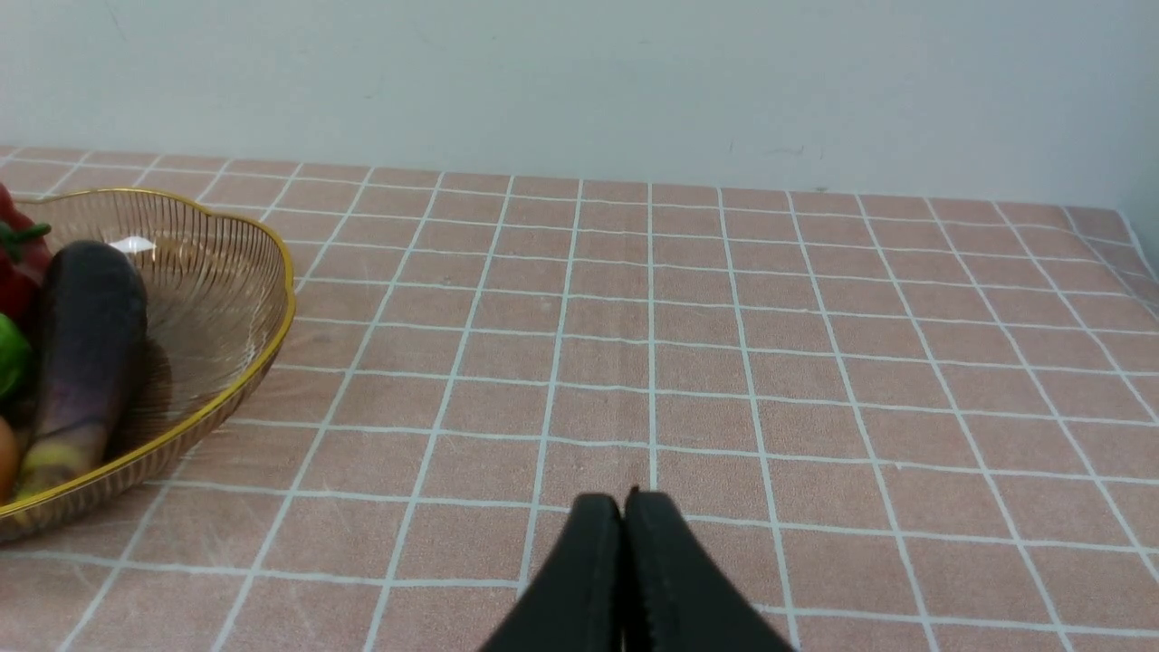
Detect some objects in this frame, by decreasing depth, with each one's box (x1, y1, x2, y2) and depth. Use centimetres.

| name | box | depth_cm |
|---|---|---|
| gold wicker basket | [0, 189, 295, 542] | 43.6 |
| red pepper | [0, 184, 52, 323] | 39.6 |
| purple eggplant | [16, 241, 148, 499] | 36.1 |
| green pepper | [0, 313, 34, 398] | 35.5 |
| orange vegetable | [0, 417, 20, 504] | 31.6 |

